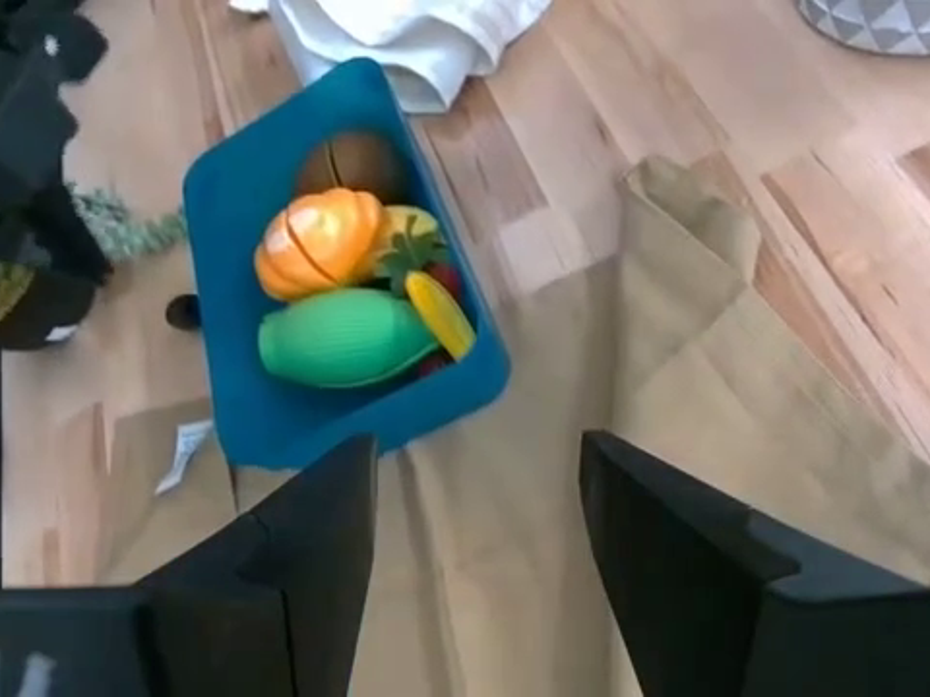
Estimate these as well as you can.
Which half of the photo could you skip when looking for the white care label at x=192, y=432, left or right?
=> right
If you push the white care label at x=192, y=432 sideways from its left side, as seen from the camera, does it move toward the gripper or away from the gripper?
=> toward the gripper
